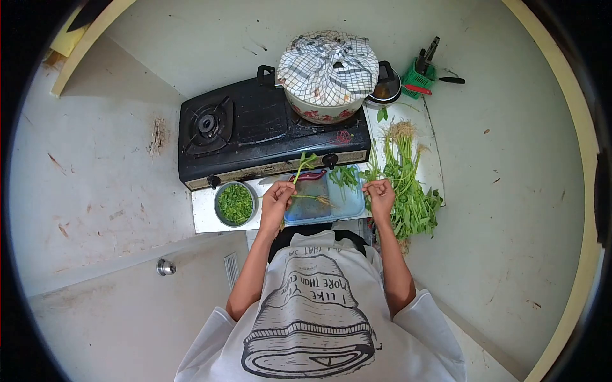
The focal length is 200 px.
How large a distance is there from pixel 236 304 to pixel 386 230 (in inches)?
16.75

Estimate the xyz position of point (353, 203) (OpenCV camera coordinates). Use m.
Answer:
(0.156, 0.018, 0.702)

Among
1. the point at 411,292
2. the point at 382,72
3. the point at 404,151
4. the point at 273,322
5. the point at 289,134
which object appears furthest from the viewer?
the point at 404,151

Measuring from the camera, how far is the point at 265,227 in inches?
17.52

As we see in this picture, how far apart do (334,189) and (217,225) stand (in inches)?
19.43

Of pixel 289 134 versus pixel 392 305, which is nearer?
pixel 392 305

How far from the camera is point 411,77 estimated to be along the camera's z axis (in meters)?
0.61

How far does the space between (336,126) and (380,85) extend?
1.065 feet

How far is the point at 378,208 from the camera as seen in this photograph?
1.718 feet

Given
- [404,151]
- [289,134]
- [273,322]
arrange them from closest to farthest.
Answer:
[273,322]
[289,134]
[404,151]

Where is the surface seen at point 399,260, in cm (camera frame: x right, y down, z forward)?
(23.0, 15.9, 45.1)

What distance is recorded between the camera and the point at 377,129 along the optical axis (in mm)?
716

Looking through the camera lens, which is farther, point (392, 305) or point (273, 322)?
point (392, 305)

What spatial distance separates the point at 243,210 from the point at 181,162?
0.32 meters

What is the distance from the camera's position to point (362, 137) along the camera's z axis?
600 mm

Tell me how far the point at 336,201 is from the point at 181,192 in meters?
0.62

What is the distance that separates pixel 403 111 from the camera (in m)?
0.72

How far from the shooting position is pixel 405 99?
0.72m

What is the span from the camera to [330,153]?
61.6cm

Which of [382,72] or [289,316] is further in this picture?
[382,72]

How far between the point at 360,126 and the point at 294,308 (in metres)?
0.55

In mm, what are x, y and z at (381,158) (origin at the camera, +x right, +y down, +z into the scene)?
(277, -155, 718)

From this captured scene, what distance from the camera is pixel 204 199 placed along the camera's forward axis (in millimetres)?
736
